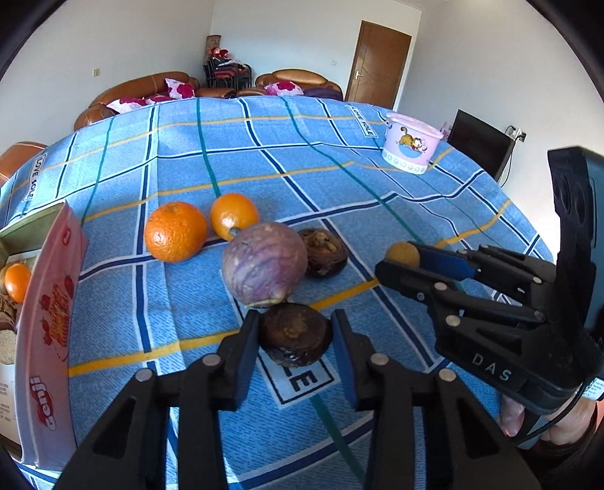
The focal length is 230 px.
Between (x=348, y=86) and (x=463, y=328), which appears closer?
(x=463, y=328)

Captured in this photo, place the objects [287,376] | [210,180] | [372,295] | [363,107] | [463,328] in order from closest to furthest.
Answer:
[463,328] < [287,376] < [372,295] < [210,180] < [363,107]

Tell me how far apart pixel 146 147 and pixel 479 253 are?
1.266 ft

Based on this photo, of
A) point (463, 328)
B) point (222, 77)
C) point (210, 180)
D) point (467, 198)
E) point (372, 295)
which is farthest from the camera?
point (222, 77)

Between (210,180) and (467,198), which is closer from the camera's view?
(210,180)

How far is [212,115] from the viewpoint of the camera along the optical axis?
29.8cm

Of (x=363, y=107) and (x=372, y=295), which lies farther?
(x=363, y=107)

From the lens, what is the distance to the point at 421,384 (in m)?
0.06

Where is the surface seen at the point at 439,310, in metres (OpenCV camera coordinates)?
(0.070, 0.025, 0.094)

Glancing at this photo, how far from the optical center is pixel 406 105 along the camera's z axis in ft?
9.77

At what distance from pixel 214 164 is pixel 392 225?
0.21 meters

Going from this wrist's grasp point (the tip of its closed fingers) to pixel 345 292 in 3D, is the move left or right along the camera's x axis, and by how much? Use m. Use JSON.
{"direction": "right", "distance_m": 0.034}

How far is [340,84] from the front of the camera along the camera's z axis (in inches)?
121.30

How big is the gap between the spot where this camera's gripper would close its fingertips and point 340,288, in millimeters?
42

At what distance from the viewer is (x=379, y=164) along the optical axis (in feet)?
1.06

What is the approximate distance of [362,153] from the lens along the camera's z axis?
34.3 cm

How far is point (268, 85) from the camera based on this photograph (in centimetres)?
266.1

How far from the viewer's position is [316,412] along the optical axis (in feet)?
0.32

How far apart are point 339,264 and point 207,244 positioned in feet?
0.32

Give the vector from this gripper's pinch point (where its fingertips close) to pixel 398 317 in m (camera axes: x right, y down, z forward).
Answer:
(0.072, 0.007, 0.014)

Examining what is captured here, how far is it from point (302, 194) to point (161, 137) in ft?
0.74

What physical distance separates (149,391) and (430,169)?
0.47 metres

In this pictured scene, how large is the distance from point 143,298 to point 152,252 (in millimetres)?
32

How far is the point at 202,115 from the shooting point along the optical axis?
0.29 m

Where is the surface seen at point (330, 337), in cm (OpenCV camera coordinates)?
(1.7, 3.9, 10.9)

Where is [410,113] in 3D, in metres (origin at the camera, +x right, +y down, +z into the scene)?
(1.905, -2.393, 2.913)

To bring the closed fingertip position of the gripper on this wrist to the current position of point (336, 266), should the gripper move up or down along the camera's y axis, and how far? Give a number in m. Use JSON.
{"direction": "up", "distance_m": 0.029}
